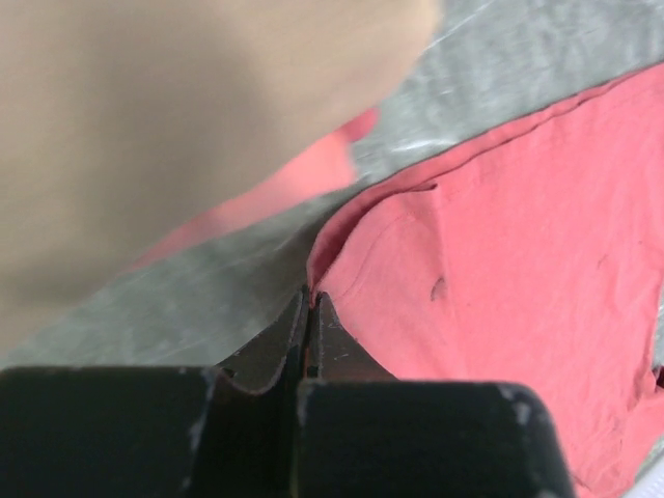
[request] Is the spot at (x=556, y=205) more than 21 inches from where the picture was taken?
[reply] no
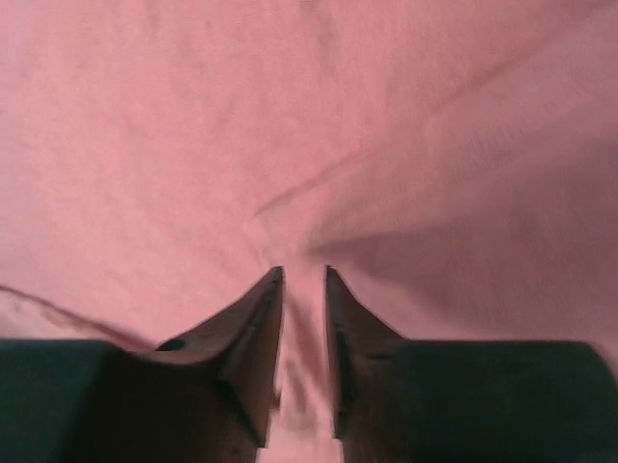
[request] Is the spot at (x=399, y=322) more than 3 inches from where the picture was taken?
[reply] yes
